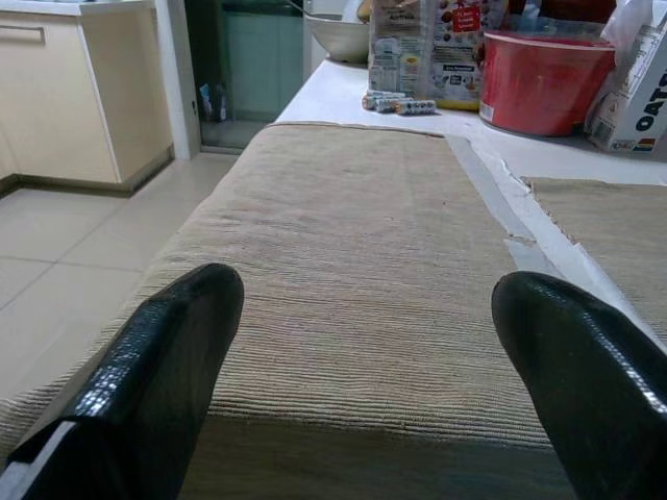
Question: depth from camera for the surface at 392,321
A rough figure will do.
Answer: Roughly 17 centimeters from the viewpoint.

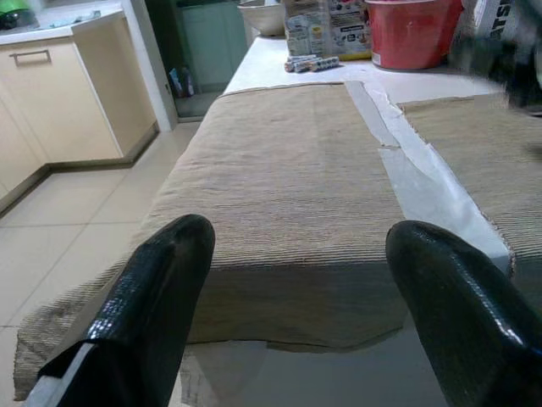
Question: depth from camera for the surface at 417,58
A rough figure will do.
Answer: Roughly 44 centimeters from the viewpoint.

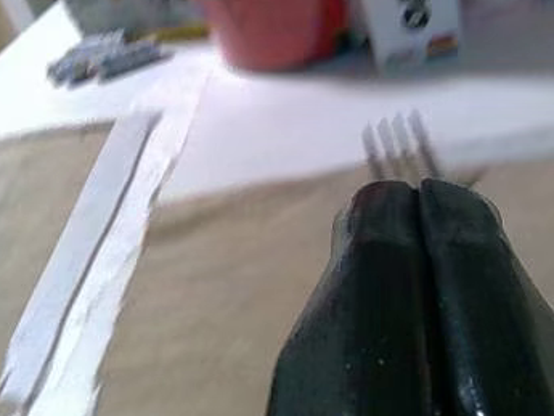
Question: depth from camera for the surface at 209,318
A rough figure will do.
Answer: Roughly 22 centimeters from the viewpoint.

